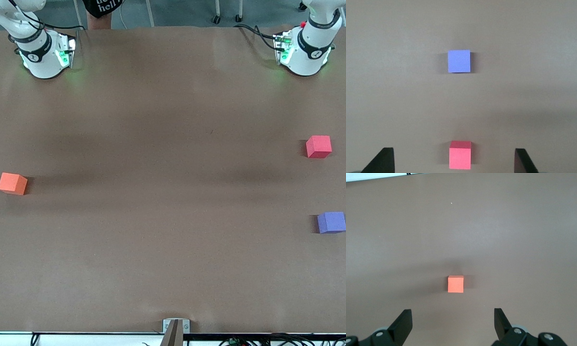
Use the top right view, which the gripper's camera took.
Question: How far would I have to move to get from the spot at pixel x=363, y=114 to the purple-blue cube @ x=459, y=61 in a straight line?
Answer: about 13.8 inches

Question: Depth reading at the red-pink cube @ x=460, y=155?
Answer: about 23.0 inches

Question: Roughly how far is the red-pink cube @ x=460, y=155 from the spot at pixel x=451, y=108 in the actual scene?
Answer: about 5.5 inches

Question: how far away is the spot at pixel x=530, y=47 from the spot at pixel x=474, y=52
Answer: about 6.7 inches

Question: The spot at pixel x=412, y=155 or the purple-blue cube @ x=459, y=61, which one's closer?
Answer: the purple-blue cube @ x=459, y=61

